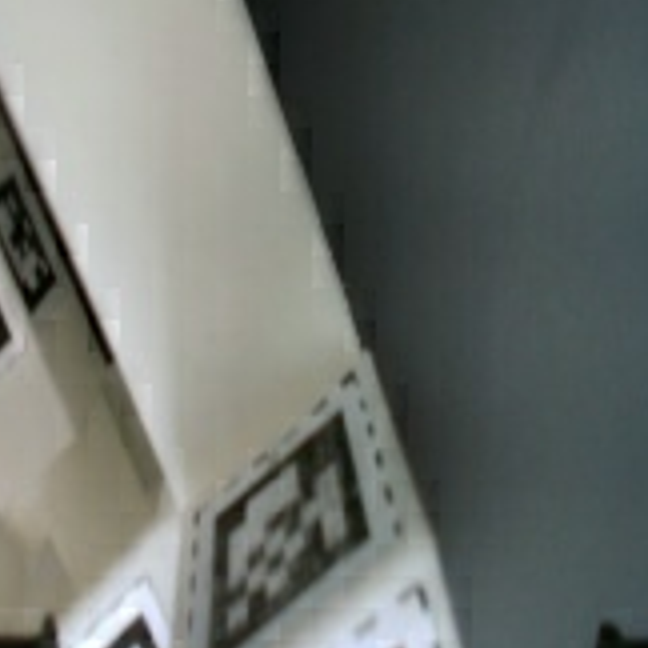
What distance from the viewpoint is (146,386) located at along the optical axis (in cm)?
8.8

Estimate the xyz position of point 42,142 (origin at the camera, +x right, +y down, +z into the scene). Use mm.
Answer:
(-37, -14, 82)

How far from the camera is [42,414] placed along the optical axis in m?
0.156

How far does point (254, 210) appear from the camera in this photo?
0.085 meters

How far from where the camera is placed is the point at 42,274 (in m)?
0.164

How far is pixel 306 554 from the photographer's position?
7.0 cm

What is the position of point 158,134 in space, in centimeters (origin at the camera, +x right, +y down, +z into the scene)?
(-2.2, -1.4, 8.3)

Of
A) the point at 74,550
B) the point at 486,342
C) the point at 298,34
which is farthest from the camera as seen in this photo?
the point at 486,342

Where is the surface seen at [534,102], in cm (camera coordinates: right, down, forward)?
(6.2, -3.7, 19.3)

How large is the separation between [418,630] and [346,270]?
134 millimetres

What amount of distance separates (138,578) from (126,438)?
9.6 centimetres

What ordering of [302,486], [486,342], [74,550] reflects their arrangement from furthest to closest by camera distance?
[486,342], [74,550], [302,486]

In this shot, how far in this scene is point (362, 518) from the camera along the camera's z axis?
69 millimetres

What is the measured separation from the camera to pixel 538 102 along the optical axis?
0.194 m

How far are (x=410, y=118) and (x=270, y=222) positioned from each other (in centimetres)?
11.2

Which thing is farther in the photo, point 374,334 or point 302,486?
point 374,334

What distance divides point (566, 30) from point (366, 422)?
0.140m

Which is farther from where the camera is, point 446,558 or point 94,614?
point 446,558

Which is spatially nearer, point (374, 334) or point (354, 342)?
point (354, 342)

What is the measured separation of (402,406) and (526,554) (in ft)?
0.175

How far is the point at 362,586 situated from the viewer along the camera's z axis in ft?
0.205

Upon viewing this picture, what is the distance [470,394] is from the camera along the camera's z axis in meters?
0.205

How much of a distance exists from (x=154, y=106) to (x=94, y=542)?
4.03 inches
